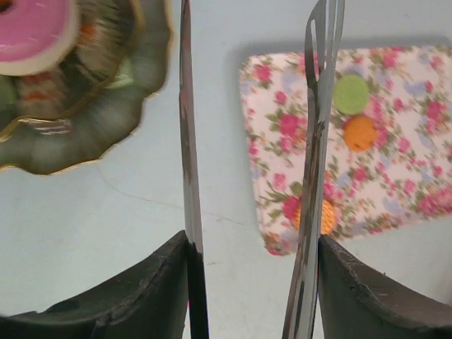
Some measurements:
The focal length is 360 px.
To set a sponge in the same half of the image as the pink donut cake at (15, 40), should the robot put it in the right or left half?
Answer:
left
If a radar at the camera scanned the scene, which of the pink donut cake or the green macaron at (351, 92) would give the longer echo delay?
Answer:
the green macaron
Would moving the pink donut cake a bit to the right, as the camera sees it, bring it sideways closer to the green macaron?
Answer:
yes
